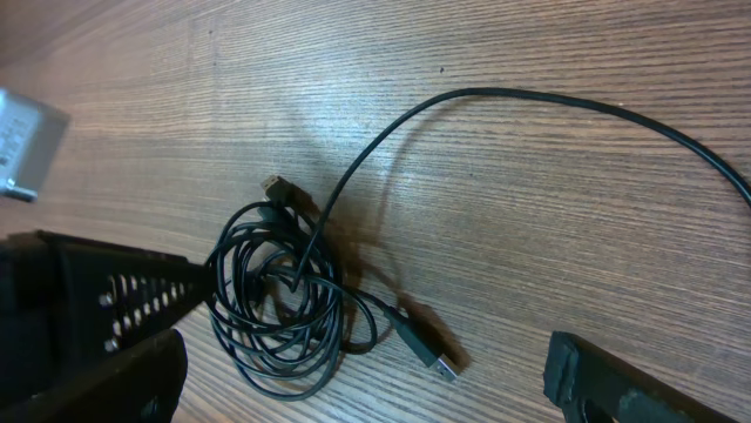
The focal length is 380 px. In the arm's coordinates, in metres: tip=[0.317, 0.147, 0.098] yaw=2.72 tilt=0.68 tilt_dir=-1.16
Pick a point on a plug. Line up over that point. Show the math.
Plug: at (415, 335)
Spot straight below the gripper: (485, 282)
Error right in the picture ≈ -0.034 m
Error up in the picture ≈ -0.030 m
Picture right, in the arm's axes = (cos(yaw), sin(yaw)) = (cos(2.72), sin(2.72)) = (-0.912, 0.409)
Picture up, in the arm's axes = (-sin(yaw), cos(yaw)) = (-0.409, -0.912)
Move = error right × picture right + error up × picture up = -0.034 × (-0.912, 0.409) + (-0.030) × (-0.409, -0.912) = (0.043, 0.013) m
New position = tip + move = (0.317, 0.147) + (0.043, 0.013) = (0.360, 0.160) m
Distance to move = √(0.043² + 0.013²) = 0.045 m
Lined up before the move (within 0.02 m)? 0.045 ≥ 0.02, so no
